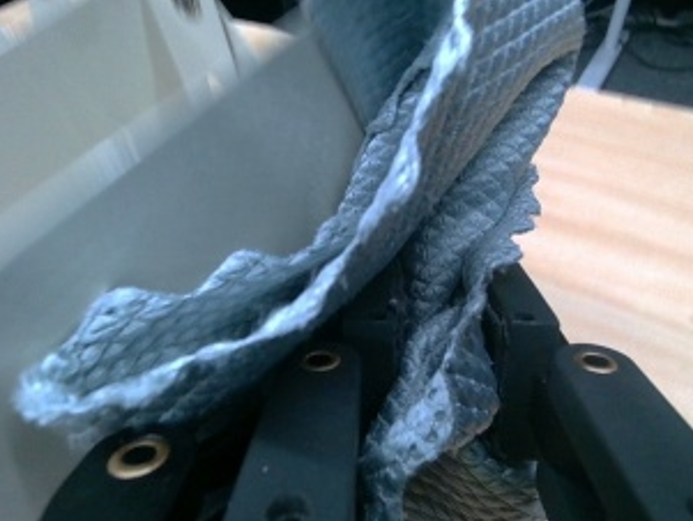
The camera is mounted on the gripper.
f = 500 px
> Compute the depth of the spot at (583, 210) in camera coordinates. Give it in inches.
10.6
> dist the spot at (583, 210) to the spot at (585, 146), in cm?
5.9
